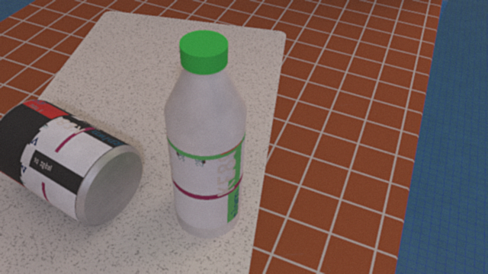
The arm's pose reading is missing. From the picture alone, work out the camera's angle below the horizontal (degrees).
around 45°

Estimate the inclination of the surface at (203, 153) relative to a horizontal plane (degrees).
around 89°

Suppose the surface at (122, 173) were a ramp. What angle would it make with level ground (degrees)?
around 90°

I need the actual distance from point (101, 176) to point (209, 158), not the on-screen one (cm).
around 9.5 cm

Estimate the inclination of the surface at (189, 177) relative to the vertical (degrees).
around 0°

